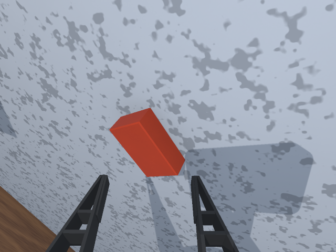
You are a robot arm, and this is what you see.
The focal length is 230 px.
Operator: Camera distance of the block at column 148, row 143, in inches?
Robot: approx. 6.3 inches
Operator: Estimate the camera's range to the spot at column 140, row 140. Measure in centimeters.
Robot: approx. 16.1 centimeters
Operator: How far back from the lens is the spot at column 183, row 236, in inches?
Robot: approx. 11.0 inches
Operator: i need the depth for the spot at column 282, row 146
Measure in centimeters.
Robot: approx. 13.7 centimeters
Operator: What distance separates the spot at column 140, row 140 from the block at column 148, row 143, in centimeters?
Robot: approx. 0.7 centimeters
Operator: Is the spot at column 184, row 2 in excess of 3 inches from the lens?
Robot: yes
